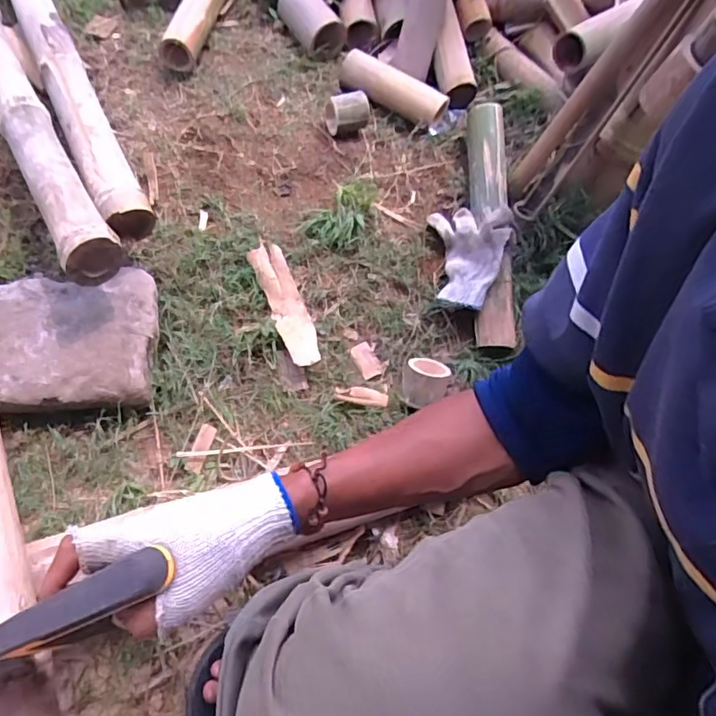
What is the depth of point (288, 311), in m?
0.80
